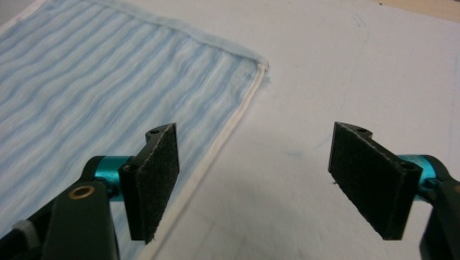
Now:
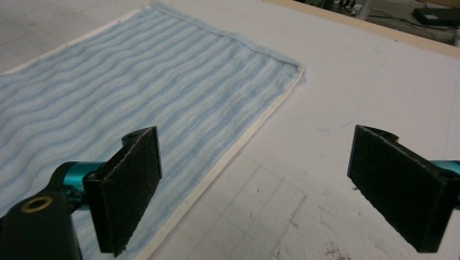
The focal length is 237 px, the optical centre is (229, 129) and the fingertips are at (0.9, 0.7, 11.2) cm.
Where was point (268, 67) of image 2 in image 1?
[220, 67]
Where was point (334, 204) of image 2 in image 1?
out of view
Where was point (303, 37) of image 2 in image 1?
[264, 15]
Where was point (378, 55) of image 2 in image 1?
[359, 30]
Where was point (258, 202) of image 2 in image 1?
out of view
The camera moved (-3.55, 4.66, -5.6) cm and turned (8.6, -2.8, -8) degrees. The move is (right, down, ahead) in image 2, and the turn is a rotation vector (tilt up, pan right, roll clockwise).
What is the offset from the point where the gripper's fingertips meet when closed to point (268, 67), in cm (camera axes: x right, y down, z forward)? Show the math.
In image 1: (220, 67)
Lens distortion: small
With the camera's turn undone = (220, 67) rotated by (-8.6, 2.8, 8) degrees = (238, 104)
Shift in y = 104 - 67 = 37 px
Pixels from centre = 104 - 129 = -25 px
Depth = (focal length * move down - pixels from centre * move ahead) / shift = (237 * 4.66 - (-25) * (-5.6)) / 37 = (1104.42 - 140) / 37 = 964.42 / 37 = 26.1 cm
Right of the camera = (x - centre x) * depth / focal length = (268 - 229) * 26.1 / 237 = 4.3 cm
Down from the camera = (y - centre y) * depth / focal length = (67 - 129) * 26.1 / 237 = -6.8 cm
From the fingertips = (right, down, depth) - fingertips = (4.3, -6.8, 26.1) - (0.9, 0.7, 11.2) = (3.4, -7.5, 14.9) cm
Between the fingers? no
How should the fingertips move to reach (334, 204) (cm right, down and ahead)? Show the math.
In image 1: out of view, so can't triangulate
Estimated depth ~ 16.2 cm
Right of the camera = (x - centre x) * depth / focal length = (334 - 229) * 16.2 / 237 = 7.2 cm
Down from the camera = (y - centre y) * depth / focal length = (204 - 129) * 16.2 / 237 = 5.1 cm
From the fingertips = (right, down, depth) - fingertips = (7.2, 5.1, 16.2) - (0.9, 0.7, 11.2) = (6.3, 4.4, 5.0) cm
Between the fingers? no
